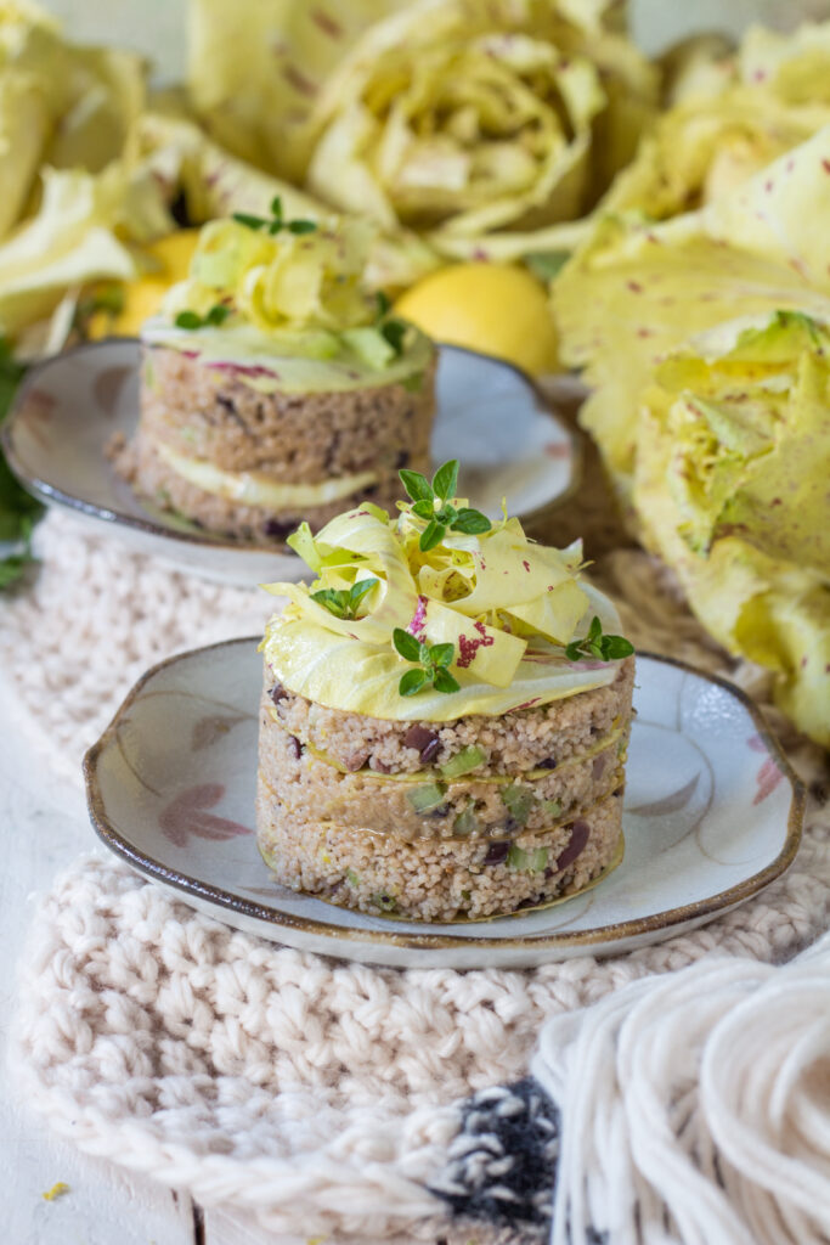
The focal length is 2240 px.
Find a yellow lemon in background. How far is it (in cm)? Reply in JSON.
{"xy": [486, 313], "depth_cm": 76.1}
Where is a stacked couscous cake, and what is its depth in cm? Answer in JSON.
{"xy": [441, 717], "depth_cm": 45.6}
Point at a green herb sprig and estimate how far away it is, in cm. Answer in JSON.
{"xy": [441, 506], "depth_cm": 48.0}
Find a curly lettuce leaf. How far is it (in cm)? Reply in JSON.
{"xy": [435, 607], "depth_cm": 46.1}
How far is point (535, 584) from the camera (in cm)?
46.7
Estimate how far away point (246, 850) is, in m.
0.501
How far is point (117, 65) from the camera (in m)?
0.875
